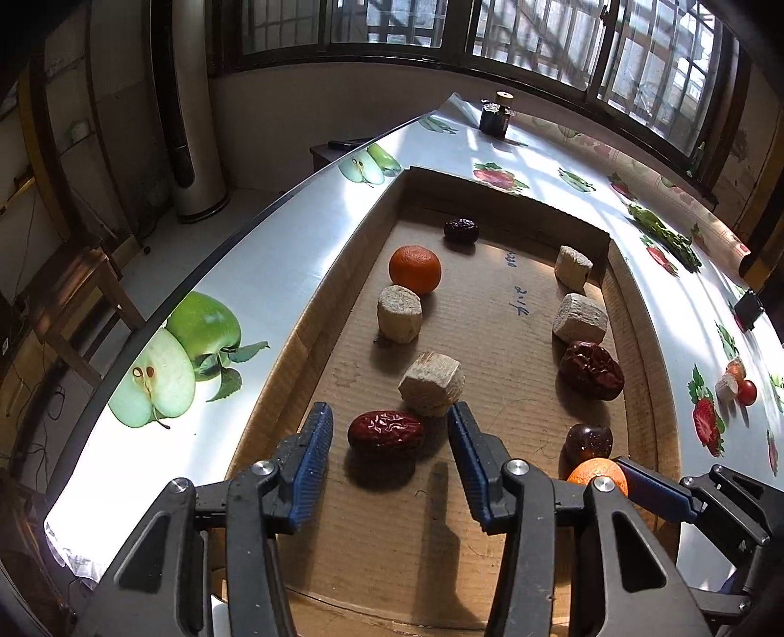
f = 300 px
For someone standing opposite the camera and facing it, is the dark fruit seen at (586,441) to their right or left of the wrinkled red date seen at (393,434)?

Left.

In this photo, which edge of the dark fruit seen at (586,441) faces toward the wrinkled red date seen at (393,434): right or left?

Left.

